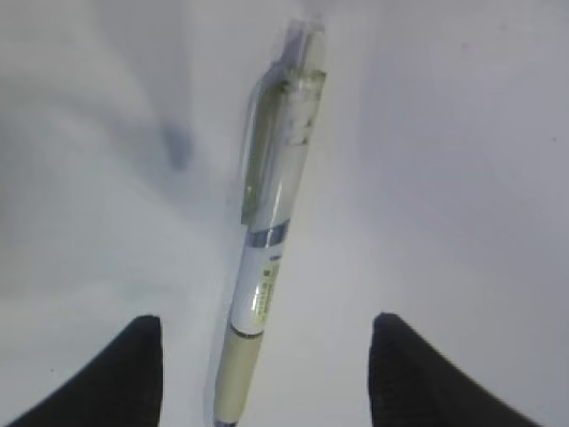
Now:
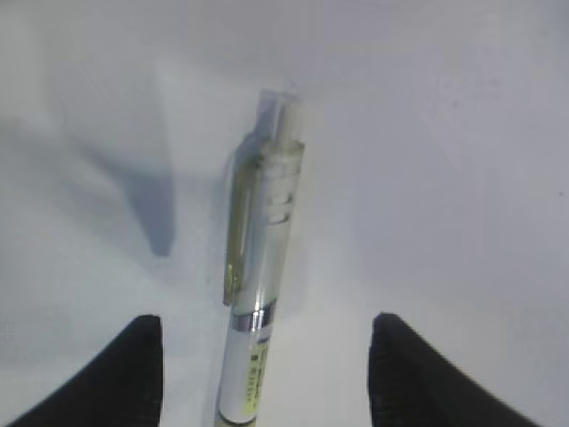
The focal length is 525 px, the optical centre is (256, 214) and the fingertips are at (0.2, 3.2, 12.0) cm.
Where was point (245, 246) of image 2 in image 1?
[265, 167]
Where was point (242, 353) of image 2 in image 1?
[256, 268]
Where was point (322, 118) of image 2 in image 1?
[343, 50]
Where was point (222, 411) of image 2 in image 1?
[233, 323]
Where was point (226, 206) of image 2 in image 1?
[249, 134]
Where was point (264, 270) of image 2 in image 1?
[281, 189]
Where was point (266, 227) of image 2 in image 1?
[286, 148]
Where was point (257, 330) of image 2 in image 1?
[271, 247]
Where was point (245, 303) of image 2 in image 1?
[262, 220]
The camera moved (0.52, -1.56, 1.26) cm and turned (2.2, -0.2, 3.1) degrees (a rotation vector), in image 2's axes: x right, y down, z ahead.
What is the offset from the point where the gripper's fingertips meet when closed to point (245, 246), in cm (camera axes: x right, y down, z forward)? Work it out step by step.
In image 1: (265, 167)
Lens distortion: small
Without the rotation = (265, 167) rotated by (-2.2, 0.2, -3.1) degrees = (265, 187)
Parallax in y = 187 − 246 = -59 px
Pixels from centre = 187 − 214 = -27 px
Depth = (focal length × move down − pixels from centre × move ahead) / parallax = (525 × (-1.56) − (-27) × 1.26) / (-59) = (-819 − (-34.02)) / (-59) = -784.98 / (-59) = 13.3 cm
Right of the camera = (x − centre x) × depth / focal length = (245 − 256) × 13.3 / 525 = -0.3 cm
Down from the camera = (y − centre y) × depth / focal length = (246 − 214) × 13.3 / 525 = 0.8 cm
From the fingertips = (right, down, depth) − fingertips = (-0.3, 0.8, 13.3) − (0.2, 3.2, 12.0) = (-0.5, -2.4, 1.3) cm
Between the fingers? no
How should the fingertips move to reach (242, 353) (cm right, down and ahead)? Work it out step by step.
In image 1: (256, 268)
Lens distortion: small
Without the rotation = (256, 268) rotated by (-2.2, 0.2, -3.1) degrees = (261, 288)
Parallax in y = 288 − 353 = -65 px
Pixels from centre = 288 − 214 = 74 px
Depth = (focal length × move down − pixels from centre × move ahead) / parallax = (525 × (-1.56) − 74 × 1.26) / (-65) = (-819 − 93.24) / (-65) = -912.24 / (-65) = 14.0 cm
Right of the camera = (x − centre x) × depth / focal length = (242 − 256) × 14.0 / 525 = -0.4 cm
Down from the camera = (y − centre y) × depth / focal length = (353 − 214) × 14.0 / 525 = 3.7 cm
From the fingertips = (right, down, depth) − fingertips = (-0.4, 3.7, 14.0) − (0.2, 3.2, 12.0) = (-0.6, 0.5, 2.0) cm
Between the fingers? no
